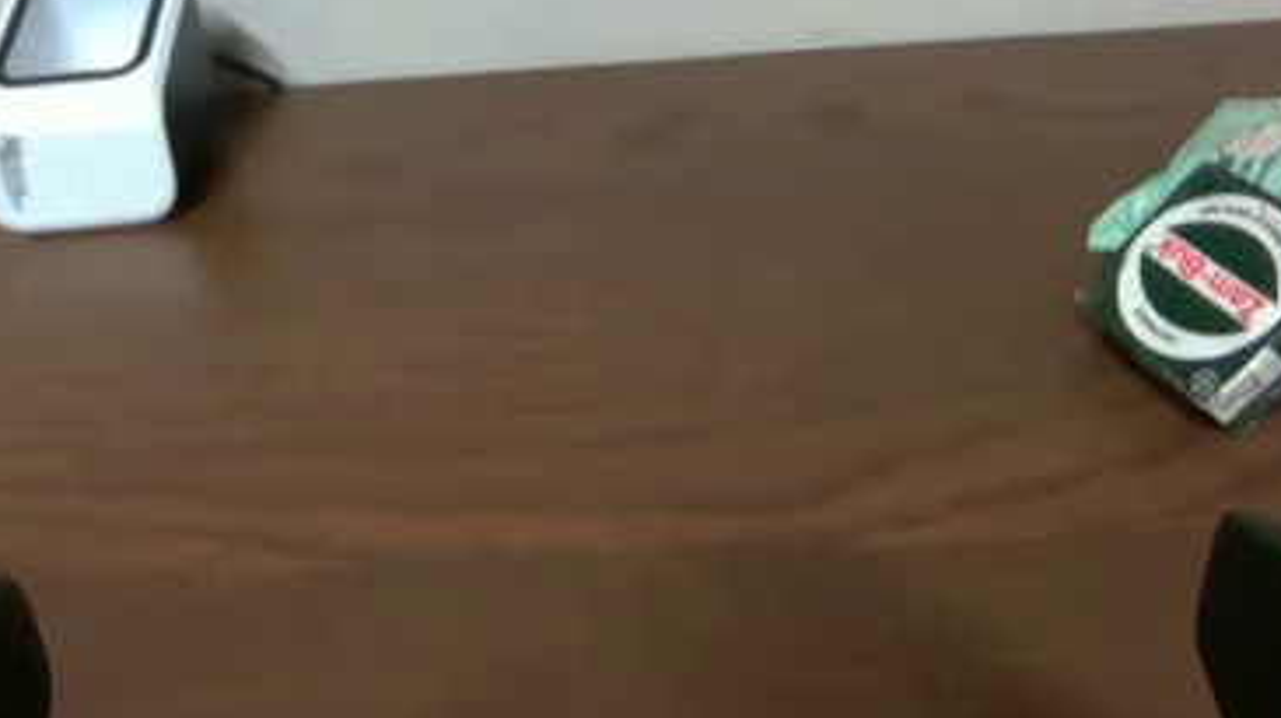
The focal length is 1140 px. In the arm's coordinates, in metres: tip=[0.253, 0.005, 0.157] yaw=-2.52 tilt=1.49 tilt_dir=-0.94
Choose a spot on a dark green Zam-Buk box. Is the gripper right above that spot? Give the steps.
Dark green Zam-Buk box: at (1233, 292)
Where the gripper would land: below the picture
Gap right in the picture ~ 0.183 m
Gap up in the picture ~ 0.221 m
Picture right, in the arm's axes = (cos(yaw), sin(yaw)) = (cos(-2.52), sin(-2.52)) = (-0.813, -0.582)
Picture up, in the arm's axes = (-sin(yaw), cos(yaw)) = (0.582, -0.813)
Move = gap right * picture right + gap up * picture up = 0.183 * (-0.813, -0.582) + 0.221 * (0.582, -0.813) = (-0.020, -0.286) m
Target = tip + move = (0.253, 0.005) + (-0.020, -0.286) = (0.233, -0.281) m
Distance to move = sqrt((-0.020)**2 + (-0.286)**2) = 0.287 m
Lined up (within 0.02 m)? 0.287 >= 0.02, so no
